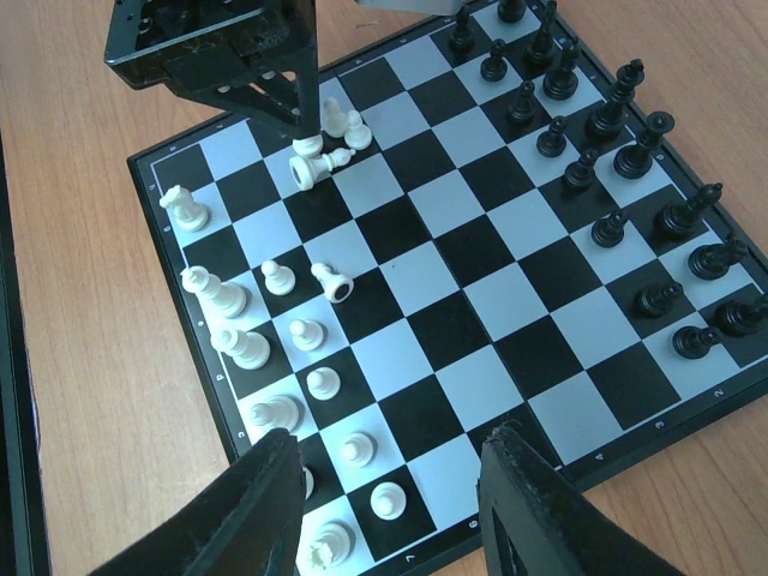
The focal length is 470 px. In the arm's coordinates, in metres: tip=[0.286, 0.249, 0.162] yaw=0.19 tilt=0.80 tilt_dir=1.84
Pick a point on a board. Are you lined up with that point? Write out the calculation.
Board: at (486, 317)
Where the gripper would land if lowered straight down: (412, 455)
Offset right in the image ≈ 0.037 m
Offset up in the image ≈ 0.066 m
Image right, in the arm's axes = (cos(yaw), sin(yaw)) = (cos(0.19), sin(0.19)) = (0.982, 0.189)
Image up, in the arm's axes = (-sin(yaw), cos(yaw)) = (-0.189, 0.982)
Move = offset right · image right + offset up · image up = 0.037 · (0.982, 0.189) + 0.066 · (-0.189, 0.982) = (0.024, 0.072) m
Target = tip + move = (0.286, 0.249) + (0.024, 0.072) = (0.310, 0.321) m
Length of the move = √(0.024² + 0.072²) = 0.076 m
Lined up (within 0.02 m)? 0.076 ≥ 0.02, so no
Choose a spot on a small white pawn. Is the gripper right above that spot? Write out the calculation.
Small white pawn: at (279, 276)
Where the gripper would land if lowered straight down: (412, 455)
Offset right in the image ≈ -0.069 m
Offset up in the image ≈ 0.086 m
Image right, in the arm's axes = (cos(yaw), sin(yaw)) = (cos(0.19), sin(0.19)) = (0.982, 0.189)
Image up, in the arm's axes = (-sin(yaw), cos(yaw)) = (-0.189, 0.982)
Move = offset right · image right + offset up · image up = -0.069 · (0.982, 0.189) + 0.086 · (-0.189, 0.982) = (-0.084, 0.071) m
Target = tip + move = (0.286, 0.249) + (-0.084, 0.071) = (0.202, 0.320) m
Length of the move = √((-0.084)² + 0.071²) = 0.110 m
Lined up (within 0.02 m)? 0.110 ≥ 0.02, so no
